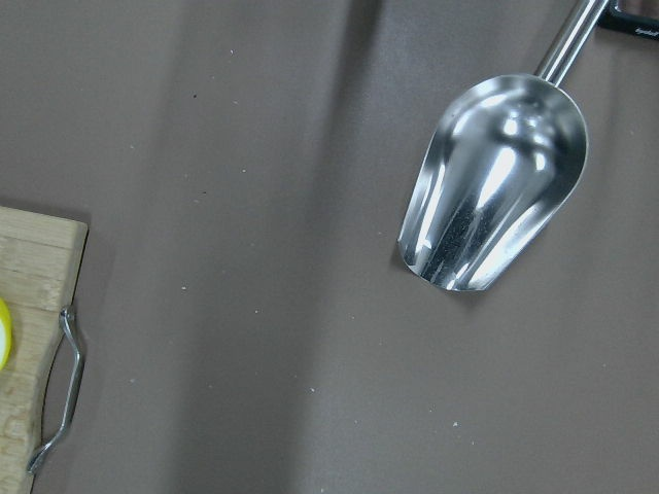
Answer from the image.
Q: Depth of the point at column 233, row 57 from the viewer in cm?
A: 35.9 centimetres.
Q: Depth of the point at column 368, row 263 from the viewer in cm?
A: 34.6 centimetres.
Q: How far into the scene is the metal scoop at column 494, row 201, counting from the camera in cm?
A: 31.9 centimetres.
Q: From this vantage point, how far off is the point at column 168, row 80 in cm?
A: 35.9 centimetres.
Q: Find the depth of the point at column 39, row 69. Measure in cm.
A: 36.2 centimetres.
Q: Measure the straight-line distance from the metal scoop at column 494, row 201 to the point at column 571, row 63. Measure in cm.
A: 10.8 centimetres.
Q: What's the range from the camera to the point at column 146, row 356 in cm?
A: 34.5 centimetres.
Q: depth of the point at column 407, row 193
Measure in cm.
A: 35.0 centimetres.
